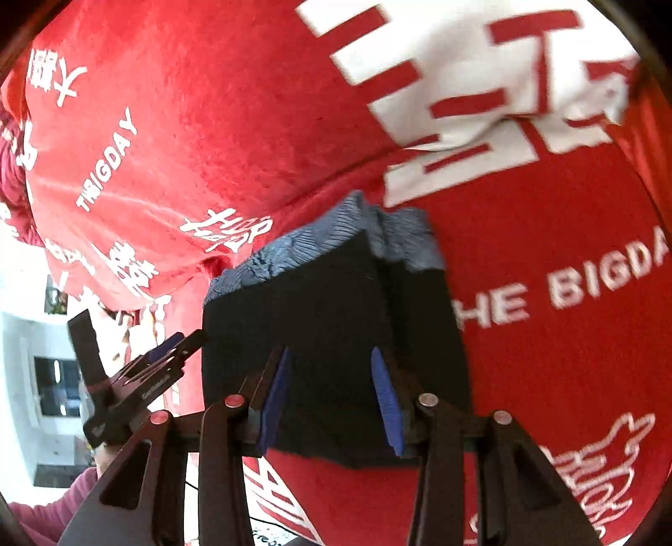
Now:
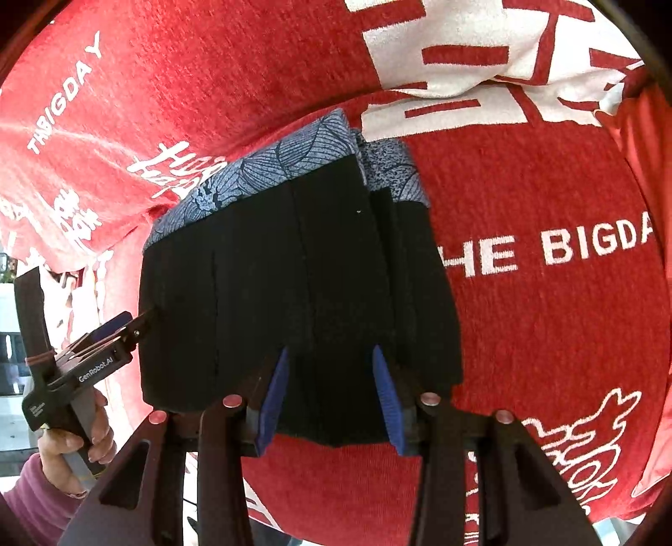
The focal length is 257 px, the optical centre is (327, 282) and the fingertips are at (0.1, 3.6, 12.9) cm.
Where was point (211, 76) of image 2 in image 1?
[245, 155]
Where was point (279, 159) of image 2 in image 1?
[314, 237]
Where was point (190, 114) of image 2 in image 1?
[232, 187]
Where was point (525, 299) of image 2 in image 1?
[536, 343]
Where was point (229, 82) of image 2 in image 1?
[262, 160]
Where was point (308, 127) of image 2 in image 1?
[333, 209]
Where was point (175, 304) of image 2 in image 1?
[237, 352]
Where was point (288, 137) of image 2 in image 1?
[319, 219]
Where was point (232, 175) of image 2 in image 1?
[281, 250]
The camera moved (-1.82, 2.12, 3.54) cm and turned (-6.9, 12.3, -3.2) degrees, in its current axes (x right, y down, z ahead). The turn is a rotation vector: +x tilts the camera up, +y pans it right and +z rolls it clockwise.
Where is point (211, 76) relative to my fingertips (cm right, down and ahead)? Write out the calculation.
Same point in image 1: (245, 155)
Lens distortion: too large to triangulate
Depth ~ 15.4 cm
Right of the camera ~ -10.2 cm
Down from the camera ~ -18.2 cm
Offset = (right, down, depth) - fingertips = (-10.2, -18.2, 15.4) - (0.1, 3.6, 12.9) = (-10.3, -21.8, 2.5) cm
Is that point where the fingertips would close? no
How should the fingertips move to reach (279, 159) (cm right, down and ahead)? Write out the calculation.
Same point in image 1: (314, 237)
Lens distortion: too large to triangulate
Depth ~ 14.6 cm
Right of the camera ~ -3.0 cm
Down from the camera ~ -7.7 cm
Offset = (right, down, depth) - fingertips = (-3.0, -7.7, 14.6) - (0.1, 3.6, 12.9) = (-3.1, -11.3, 1.7) cm
Is that point where the fingertips would close? no
